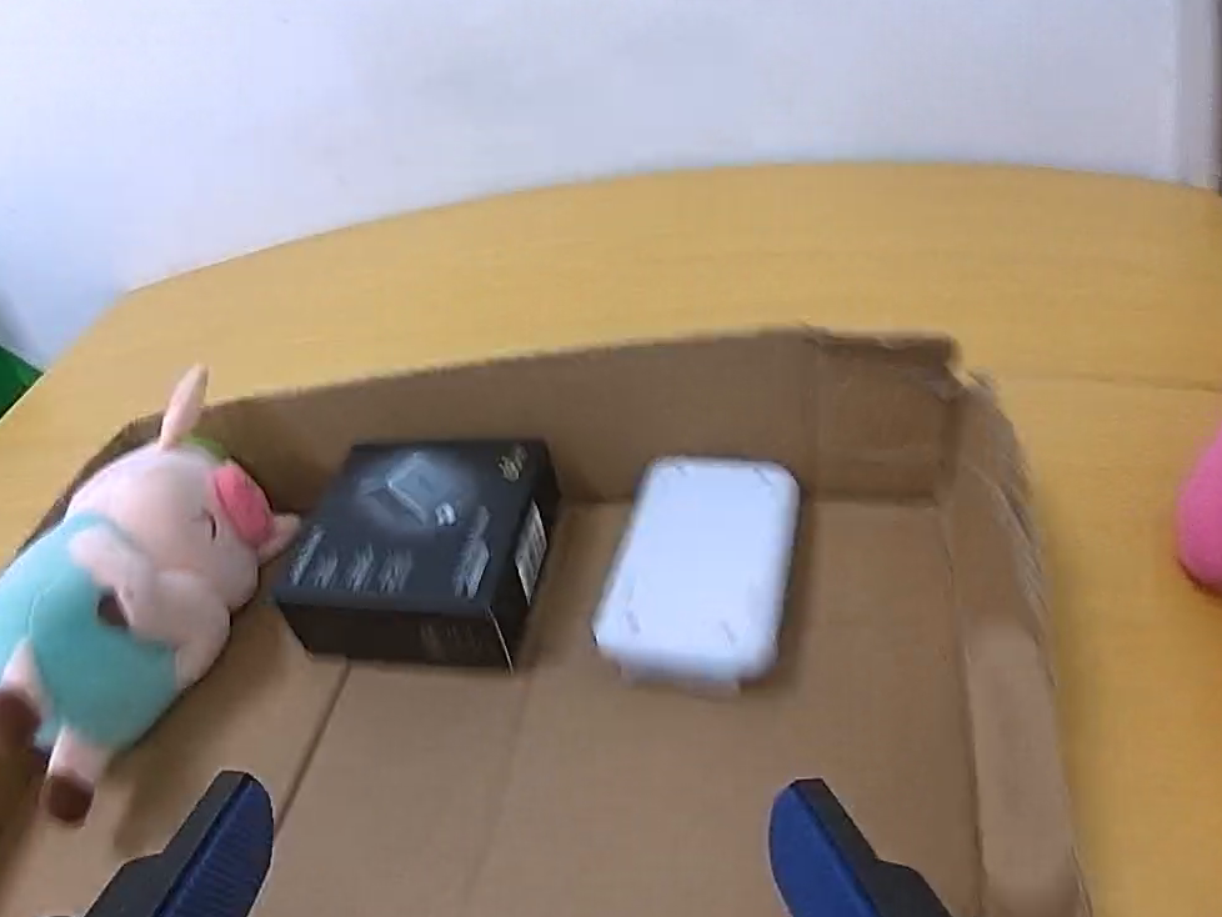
The cardboard box @ (1002, 582) is staying where it is; to get the black box @ (427, 551) there, must it go farther from the camera or closer to it?
Options: closer | farther
-> closer
The pig toy @ (115, 595) doesn't move. Which way, right or left, does the cardboard box @ (1002, 582) need to travel in the image to reach it?
Options: left | right
-> left
The cardboard box @ (1002, 582) is the destination. Which way should the black box @ (427, 551) be pushed: left or right?
Options: left | right
-> right
